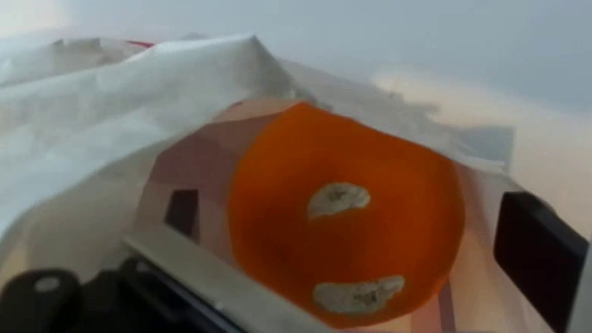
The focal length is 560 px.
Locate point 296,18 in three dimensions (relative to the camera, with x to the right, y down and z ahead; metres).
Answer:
(0.000, -0.053, 0.200)

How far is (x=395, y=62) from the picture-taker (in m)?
0.206

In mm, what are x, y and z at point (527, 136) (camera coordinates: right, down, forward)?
(86, -12, 217)

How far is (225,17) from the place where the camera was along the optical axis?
0.199 metres

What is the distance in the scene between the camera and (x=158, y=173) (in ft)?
0.691

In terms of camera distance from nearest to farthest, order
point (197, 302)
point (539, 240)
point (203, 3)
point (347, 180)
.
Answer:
point (197, 302) → point (539, 240) → point (347, 180) → point (203, 3)

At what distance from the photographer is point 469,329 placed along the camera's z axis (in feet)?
0.790

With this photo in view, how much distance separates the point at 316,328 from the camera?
3.46 inches

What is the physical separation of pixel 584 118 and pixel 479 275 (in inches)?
2.81

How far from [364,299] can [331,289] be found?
0.034 feet

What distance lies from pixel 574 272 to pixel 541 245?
0.043ft

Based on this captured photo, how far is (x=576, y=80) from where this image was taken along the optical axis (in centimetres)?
21.1

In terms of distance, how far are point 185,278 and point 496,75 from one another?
0.150m

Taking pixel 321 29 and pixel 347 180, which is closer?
pixel 347 180

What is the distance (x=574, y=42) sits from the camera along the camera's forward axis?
20.6 centimetres

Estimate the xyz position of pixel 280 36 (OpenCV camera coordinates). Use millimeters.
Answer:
(-6, -48, 202)

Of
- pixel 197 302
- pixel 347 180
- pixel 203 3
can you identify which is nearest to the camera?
pixel 197 302

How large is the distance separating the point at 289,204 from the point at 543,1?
11.5 centimetres

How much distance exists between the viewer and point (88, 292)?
107 mm

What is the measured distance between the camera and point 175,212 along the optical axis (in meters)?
0.138

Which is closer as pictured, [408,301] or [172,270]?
[172,270]

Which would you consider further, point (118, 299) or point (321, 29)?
point (321, 29)
